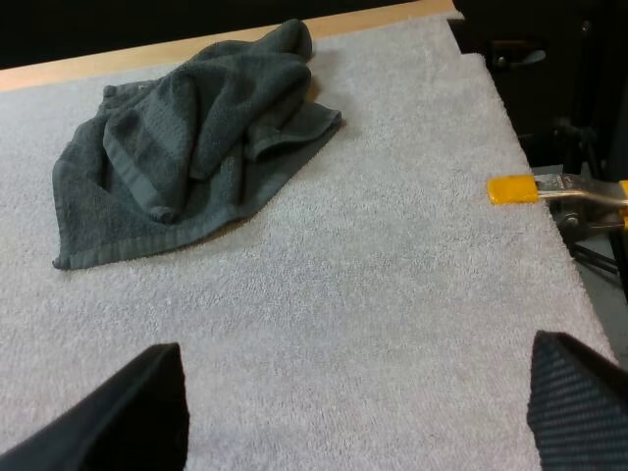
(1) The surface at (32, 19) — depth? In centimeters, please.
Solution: About 93.1 centimeters.
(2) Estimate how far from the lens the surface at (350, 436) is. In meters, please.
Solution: About 0.338 meters.
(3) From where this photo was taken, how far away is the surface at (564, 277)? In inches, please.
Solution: About 15.4 inches.
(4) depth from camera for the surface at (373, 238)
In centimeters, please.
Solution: About 44.0 centimeters.
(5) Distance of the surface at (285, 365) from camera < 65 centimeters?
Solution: Yes.
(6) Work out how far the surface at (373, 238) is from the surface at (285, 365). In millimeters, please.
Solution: About 119 millimeters.
